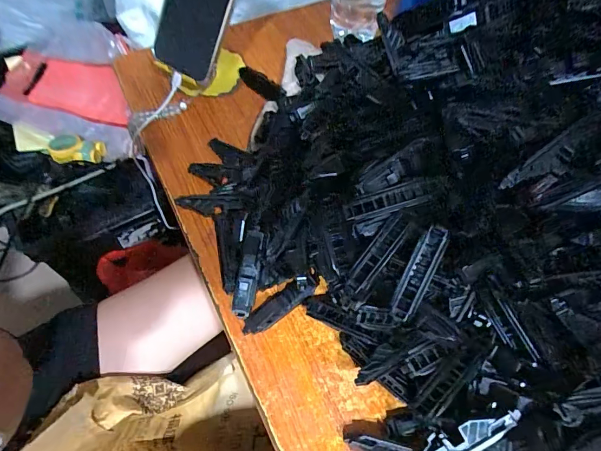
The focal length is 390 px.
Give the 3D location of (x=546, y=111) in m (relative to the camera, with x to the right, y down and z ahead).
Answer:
(0.180, -0.083, 0.306)

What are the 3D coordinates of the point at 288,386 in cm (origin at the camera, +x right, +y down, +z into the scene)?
(-1.1, 13.4, 31.6)

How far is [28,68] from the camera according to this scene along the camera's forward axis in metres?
0.895

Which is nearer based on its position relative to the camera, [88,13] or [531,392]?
[531,392]

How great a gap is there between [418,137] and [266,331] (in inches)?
8.13

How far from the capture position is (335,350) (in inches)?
13.23

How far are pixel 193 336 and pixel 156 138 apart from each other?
23.4cm

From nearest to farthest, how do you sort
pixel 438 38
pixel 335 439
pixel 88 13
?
pixel 335 439 < pixel 438 38 < pixel 88 13

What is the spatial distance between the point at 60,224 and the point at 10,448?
0.506 meters

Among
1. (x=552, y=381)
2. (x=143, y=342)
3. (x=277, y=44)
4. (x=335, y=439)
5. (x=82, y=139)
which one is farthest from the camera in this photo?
(x=82, y=139)

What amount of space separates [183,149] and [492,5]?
0.319m

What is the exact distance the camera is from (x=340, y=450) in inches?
11.62

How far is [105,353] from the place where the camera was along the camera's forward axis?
0.416 m

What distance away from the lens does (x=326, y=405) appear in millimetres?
311

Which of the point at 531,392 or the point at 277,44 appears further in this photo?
the point at 277,44

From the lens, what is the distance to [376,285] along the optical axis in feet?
1.041

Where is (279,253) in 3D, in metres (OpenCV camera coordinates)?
(-0.019, 0.025, 0.341)

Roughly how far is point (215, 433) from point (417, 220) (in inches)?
19.53

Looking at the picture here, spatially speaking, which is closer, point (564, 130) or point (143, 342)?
point (564, 130)

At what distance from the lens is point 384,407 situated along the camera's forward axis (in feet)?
1.031

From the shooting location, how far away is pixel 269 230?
1.159 ft

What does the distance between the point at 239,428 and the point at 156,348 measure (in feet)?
0.944

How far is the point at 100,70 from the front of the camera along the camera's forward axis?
819 mm
